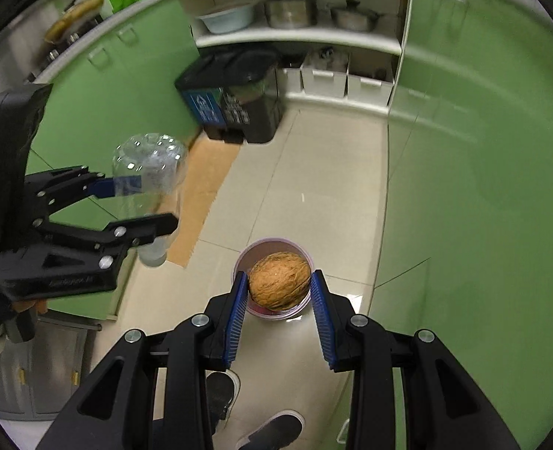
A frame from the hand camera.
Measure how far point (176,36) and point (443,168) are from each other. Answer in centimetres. About 105.3 centimetres.
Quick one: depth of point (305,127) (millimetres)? 1010 millimetres or so.
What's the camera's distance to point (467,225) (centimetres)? The camera is 20.6 centimetres from point (467,225).
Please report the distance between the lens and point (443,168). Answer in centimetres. The depth is 30.0 centimetres.
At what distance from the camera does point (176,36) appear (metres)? Depth: 0.647 metres.
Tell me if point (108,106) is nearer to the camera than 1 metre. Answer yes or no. yes
